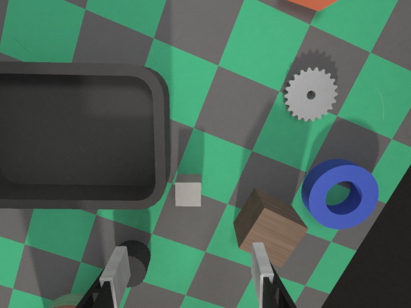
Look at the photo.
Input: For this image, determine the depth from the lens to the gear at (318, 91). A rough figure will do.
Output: 0.22 metres
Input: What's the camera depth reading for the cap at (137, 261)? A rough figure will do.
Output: 0.24 metres
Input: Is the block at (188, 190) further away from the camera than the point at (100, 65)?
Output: yes
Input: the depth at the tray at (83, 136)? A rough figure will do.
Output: 0.24 metres
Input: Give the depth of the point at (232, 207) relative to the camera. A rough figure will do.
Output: 0.26 metres
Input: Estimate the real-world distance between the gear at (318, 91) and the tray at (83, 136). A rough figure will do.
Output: 0.20 metres
